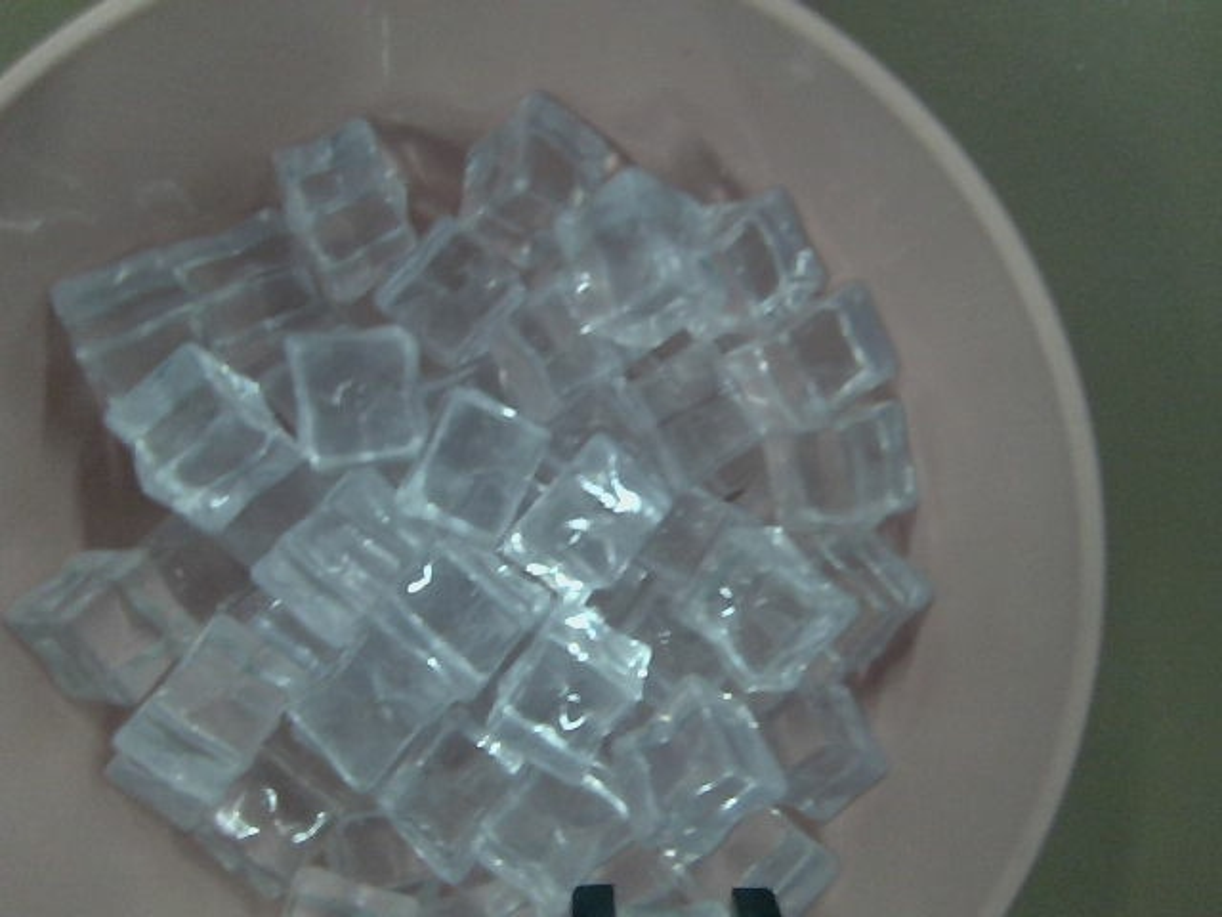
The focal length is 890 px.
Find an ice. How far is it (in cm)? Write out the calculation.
Position in the image: (363, 415)
Opposite edges: (348, 331), (367, 463)
Apparent size = sqrt((367 - 348)^2 + (463 - 331)^2) = 133 px
Physical size ≈ 2.5 cm
Distance = focal length * physical size / apparent size = 890 * 2.5 / 133 = 16.7 cm
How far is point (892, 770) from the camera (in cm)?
17.2
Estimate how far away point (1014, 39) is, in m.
0.230
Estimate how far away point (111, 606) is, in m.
0.167
